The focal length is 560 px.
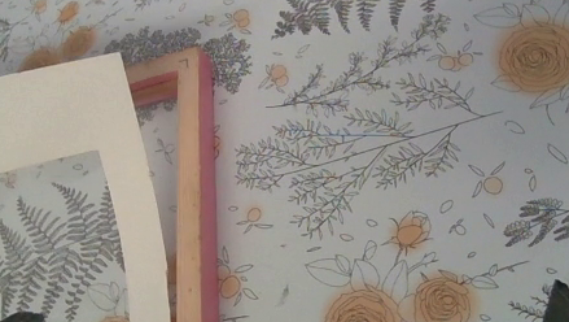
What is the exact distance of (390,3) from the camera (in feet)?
1.136

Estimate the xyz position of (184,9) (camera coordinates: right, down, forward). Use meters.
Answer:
(-0.074, -0.112, 0.408)

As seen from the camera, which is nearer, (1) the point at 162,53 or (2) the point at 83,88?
(2) the point at 83,88

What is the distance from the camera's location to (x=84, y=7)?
0.449m

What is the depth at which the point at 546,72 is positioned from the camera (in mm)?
295

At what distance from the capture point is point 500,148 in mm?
288

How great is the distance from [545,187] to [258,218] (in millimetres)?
153

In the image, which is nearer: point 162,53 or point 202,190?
point 202,190

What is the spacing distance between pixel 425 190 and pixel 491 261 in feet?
0.159

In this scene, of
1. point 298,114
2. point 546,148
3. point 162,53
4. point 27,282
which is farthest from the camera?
point 162,53

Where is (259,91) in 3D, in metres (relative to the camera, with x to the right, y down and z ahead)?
(-0.016, -0.045, 0.355)

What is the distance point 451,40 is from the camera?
1.053 ft

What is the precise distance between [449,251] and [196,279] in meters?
0.132

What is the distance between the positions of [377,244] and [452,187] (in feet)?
0.161

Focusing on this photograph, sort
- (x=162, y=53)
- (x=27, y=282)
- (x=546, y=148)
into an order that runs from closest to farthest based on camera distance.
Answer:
1. (x=546, y=148)
2. (x=27, y=282)
3. (x=162, y=53)

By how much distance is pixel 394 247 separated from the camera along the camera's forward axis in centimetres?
28.8

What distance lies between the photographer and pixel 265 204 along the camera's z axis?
324 mm

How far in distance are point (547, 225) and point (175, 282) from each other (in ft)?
0.649

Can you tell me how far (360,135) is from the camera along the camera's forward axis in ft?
1.047

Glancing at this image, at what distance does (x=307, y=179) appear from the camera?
0.320 meters

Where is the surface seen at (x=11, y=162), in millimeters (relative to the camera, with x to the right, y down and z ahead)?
(-139, 1, 284)

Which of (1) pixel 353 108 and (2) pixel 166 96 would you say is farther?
(2) pixel 166 96

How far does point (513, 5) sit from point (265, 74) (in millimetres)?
155
